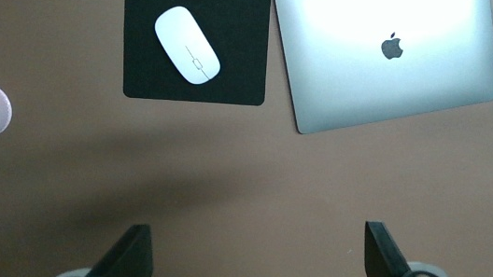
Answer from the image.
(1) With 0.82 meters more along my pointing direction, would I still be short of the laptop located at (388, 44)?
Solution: no
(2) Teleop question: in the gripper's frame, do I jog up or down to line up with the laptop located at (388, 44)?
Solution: It's up in the gripper's frame.
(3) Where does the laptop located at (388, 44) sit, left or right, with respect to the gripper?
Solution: Going by the photo, right.
